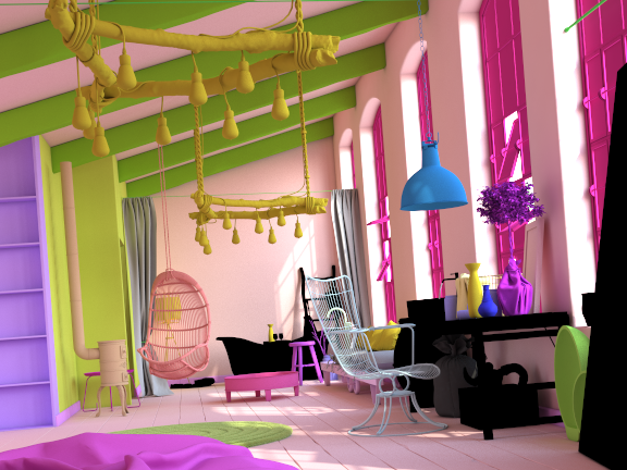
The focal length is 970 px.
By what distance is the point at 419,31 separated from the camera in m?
10.1

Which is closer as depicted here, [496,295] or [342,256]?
[496,295]

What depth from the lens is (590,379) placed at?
551 cm

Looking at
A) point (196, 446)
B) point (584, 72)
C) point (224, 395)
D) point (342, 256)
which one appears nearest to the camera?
point (196, 446)

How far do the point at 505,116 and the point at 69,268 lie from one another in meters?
5.04

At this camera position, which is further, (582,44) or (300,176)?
(300,176)

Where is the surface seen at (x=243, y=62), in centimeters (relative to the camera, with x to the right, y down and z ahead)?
(-39, -95, 544)

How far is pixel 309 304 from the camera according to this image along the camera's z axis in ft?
51.1

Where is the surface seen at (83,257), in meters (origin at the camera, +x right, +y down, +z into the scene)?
(-2.85, 0.28, 11.98)

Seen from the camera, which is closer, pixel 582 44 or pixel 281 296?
pixel 582 44

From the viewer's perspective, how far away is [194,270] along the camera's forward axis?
15.4 metres

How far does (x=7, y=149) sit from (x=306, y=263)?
6.48 meters

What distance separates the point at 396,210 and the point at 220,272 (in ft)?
15.3

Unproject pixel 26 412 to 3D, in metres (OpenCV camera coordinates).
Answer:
(-2.96, 1.83, 9.83)

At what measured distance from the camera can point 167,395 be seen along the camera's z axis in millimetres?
13149

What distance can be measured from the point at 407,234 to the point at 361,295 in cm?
274

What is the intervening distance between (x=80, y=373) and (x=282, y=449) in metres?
5.87

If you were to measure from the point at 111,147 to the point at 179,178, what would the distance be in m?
4.13

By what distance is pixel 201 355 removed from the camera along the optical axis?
38.4 ft

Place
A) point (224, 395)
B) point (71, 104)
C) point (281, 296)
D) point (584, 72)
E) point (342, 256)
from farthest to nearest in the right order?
point (281, 296)
point (342, 256)
point (224, 395)
point (71, 104)
point (584, 72)

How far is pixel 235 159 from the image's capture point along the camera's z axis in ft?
50.7

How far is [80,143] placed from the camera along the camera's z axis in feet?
36.6

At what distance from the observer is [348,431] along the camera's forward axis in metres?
7.30
